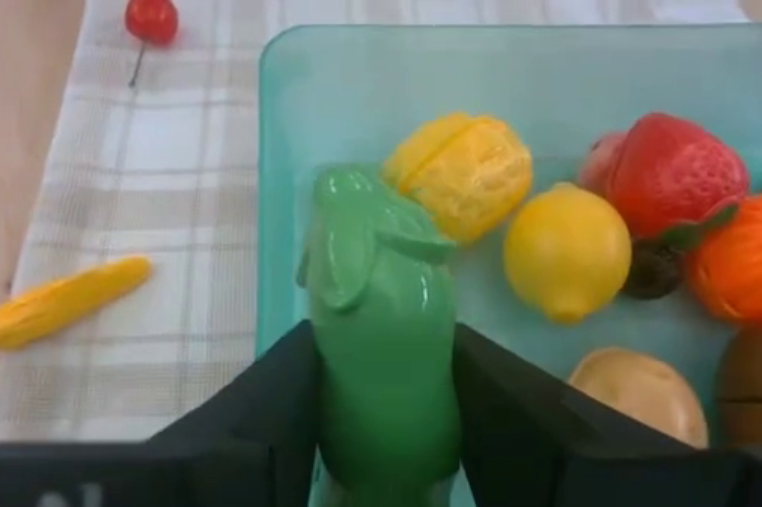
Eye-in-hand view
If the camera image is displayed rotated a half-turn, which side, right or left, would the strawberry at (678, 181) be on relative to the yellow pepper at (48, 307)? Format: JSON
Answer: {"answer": "left"}
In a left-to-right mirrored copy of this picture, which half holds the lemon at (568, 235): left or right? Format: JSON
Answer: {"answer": "left"}
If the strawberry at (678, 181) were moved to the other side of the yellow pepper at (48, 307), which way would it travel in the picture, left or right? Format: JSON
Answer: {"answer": "left"}
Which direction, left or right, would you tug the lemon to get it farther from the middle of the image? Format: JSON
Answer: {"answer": "right"}
